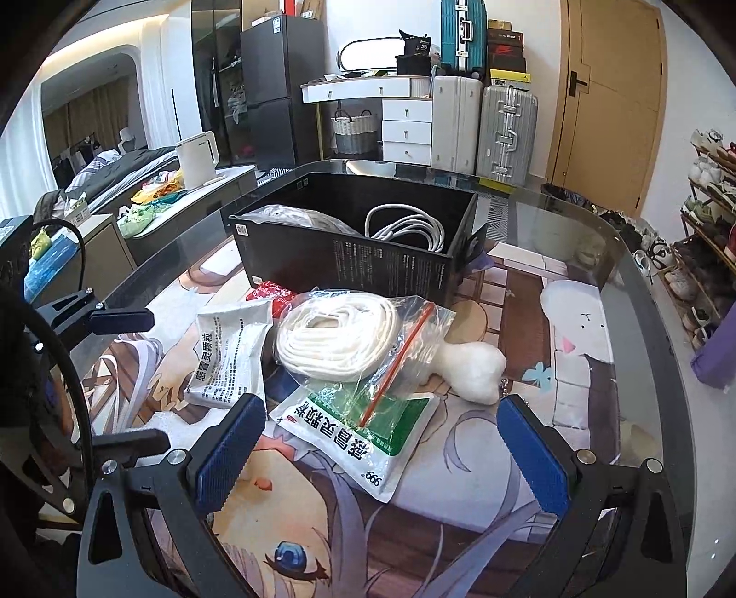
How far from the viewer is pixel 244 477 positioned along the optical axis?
12.8 cm

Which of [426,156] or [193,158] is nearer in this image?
[193,158]

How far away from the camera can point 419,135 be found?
1566 mm

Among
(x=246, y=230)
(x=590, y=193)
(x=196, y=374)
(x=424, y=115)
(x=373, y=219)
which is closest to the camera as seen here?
(x=196, y=374)

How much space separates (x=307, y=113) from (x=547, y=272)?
2.337 m

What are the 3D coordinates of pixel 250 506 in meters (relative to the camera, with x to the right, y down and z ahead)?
(-0.071, 0.101, 0.117)

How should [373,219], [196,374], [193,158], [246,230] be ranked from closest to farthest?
[196,374], [246,230], [373,219], [193,158]

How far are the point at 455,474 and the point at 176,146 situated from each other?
1.278 m

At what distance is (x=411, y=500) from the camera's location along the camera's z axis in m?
0.124

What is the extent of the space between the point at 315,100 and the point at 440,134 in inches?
38.48

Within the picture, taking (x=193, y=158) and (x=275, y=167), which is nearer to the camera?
(x=193, y=158)

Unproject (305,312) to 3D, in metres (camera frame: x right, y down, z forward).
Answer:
(-0.048, -0.004, 0.173)

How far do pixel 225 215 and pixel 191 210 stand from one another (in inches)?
22.32

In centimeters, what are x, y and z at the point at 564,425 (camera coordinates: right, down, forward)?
(12.0, 7.0, 14.8)

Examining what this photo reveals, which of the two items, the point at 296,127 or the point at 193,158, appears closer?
the point at 193,158

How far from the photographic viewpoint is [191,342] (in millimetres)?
197

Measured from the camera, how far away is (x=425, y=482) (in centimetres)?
13.2

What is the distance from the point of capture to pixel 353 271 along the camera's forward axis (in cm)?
18.2

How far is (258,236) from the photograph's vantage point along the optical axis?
19.4 cm

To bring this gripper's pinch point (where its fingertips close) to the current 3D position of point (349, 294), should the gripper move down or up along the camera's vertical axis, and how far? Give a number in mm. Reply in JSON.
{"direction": "up", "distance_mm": 51}

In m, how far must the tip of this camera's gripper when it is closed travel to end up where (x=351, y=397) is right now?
0.019

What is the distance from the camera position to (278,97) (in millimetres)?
1588

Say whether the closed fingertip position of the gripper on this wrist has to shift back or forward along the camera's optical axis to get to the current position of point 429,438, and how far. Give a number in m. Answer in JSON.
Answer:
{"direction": "forward", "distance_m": 0.021}

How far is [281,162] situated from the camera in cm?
203.4

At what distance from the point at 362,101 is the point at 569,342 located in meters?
2.448

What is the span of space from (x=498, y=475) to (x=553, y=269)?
9.24 inches

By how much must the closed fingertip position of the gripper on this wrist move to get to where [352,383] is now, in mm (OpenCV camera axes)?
(-16, -4, 12)
